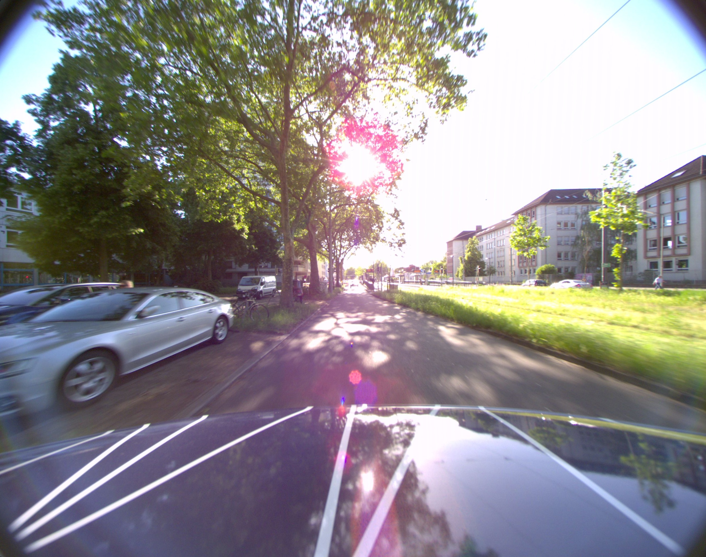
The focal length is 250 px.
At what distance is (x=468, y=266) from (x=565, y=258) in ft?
87.4

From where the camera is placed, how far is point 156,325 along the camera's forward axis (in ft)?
13.4

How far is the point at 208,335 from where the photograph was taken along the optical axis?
5.34 meters

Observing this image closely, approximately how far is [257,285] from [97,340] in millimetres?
19403

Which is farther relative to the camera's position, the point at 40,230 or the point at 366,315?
the point at 40,230

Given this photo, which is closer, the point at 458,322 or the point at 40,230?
the point at 458,322

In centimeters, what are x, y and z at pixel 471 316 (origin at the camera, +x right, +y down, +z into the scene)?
(414, 124, 875)

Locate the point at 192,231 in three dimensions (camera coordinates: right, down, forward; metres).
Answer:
(-15.99, -4.91, 24.52)

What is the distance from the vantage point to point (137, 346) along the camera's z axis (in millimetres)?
3608

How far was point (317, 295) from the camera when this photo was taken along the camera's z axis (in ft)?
65.1

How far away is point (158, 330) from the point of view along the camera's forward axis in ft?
13.2

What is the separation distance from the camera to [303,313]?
34.6ft

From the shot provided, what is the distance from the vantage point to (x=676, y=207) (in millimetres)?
34050

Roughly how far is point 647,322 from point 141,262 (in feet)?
91.8

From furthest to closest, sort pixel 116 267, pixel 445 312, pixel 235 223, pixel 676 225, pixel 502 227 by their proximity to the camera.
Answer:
pixel 502 227
pixel 676 225
pixel 235 223
pixel 116 267
pixel 445 312

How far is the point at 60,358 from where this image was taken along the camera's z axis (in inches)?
107

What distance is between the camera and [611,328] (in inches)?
287

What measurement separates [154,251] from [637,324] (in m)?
27.7

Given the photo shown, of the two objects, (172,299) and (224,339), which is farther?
(224,339)

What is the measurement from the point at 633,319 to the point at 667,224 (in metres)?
45.9

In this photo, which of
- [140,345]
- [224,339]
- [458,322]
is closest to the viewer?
[140,345]

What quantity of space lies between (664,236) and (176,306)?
6180 cm

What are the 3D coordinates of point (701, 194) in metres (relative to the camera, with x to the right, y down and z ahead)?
(44.39, -11.09, 31.70)
